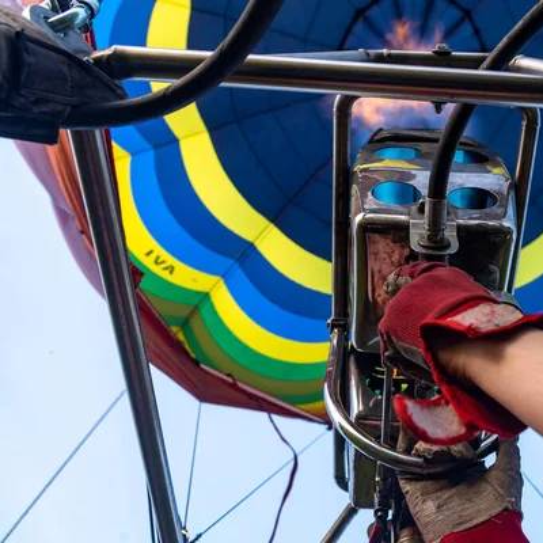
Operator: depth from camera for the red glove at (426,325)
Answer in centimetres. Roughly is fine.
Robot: The red glove at (426,325) sits 117 cm from the camera.
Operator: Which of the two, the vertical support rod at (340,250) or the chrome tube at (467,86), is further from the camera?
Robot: Of the vertical support rod at (340,250) and the chrome tube at (467,86), the camera is farther from the vertical support rod.
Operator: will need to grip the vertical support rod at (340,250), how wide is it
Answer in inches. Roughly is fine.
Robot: The vertical support rod at (340,250) is roughly 1 in across.
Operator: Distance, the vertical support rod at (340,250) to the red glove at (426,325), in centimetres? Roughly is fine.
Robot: The distance of the vertical support rod at (340,250) from the red glove at (426,325) is about 70 cm.
